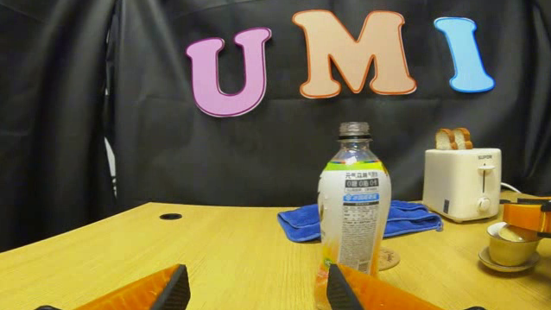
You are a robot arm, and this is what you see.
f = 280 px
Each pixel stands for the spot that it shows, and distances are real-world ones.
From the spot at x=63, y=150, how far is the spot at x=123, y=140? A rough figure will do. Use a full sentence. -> Between the spot at x=63, y=150 and the spot at x=123, y=140, the distance is 0.19 m.
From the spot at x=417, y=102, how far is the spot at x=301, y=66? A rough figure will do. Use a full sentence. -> Between the spot at x=417, y=102 and the spot at x=301, y=66, the distance is 0.35 m.
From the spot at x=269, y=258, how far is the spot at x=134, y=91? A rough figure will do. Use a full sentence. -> Between the spot at x=269, y=258 and the spot at x=134, y=91, the distance is 0.65 m.
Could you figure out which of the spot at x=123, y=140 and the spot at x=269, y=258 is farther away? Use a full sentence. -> Checking the spot at x=123, y=140 against the spot at x=269, y=258, the farther from the camera turns out to be the spot at x=123, y=140.
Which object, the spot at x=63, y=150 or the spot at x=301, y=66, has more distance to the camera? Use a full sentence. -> In this photo, of the spot at x=63, y=150 and the spot at x=301, y=66, the more distant one is the spot at x=301, y=66.
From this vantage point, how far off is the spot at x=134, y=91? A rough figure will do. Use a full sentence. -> The camera is separated from the spot at x=134, y=91 by 0.72 m.
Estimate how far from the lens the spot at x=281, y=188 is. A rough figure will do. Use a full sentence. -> The distance between the lens and the spot at x=281, y=188 is 0.78 m.
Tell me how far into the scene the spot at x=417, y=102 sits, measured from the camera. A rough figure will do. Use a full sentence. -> Looking through the camera, the spot at x=417, y=102 is about 0.71 m away.
